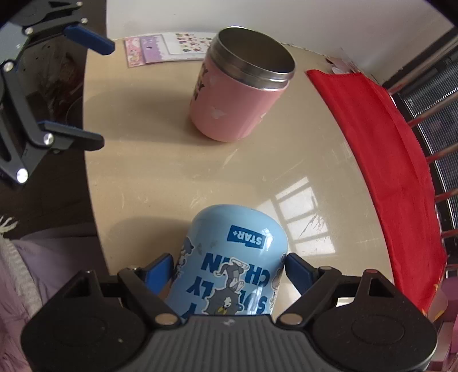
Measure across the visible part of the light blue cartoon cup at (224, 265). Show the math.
Physical size ≈ 6.2 cm
Opposite edges: (181, 254), (279, 280)
Size in the image = √((279 - 181)² + (280 - 254)²) = 101 px
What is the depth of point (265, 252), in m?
0.117
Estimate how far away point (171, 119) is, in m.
0.223
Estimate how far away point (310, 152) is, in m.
0.285
